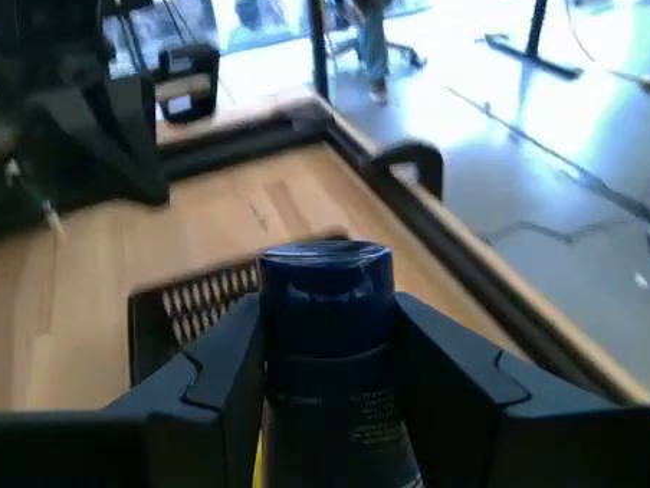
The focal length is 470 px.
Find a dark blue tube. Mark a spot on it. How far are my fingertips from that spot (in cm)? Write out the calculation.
Where the fingertips would meet: at (333, 307), depth: about 10.9 cm
Dark blue tube: at (338, 444), depth: about 8.7 cm
Ahead = object depth - fingertip depth = 8.7 - 10.9 = -2.2 cm
Right of the fingertips: about -0.1 cm
Down from the fingertips: about 2.2 cm
Distance = sqrt(ahead^2 + right^2 + down^2) = sqrt((-2.2)^2 + (-0.1)^2 + 2.2^2) = 3.1 cm
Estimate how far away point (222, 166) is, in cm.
53.1
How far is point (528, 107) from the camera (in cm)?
236.2
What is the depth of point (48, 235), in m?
0.469
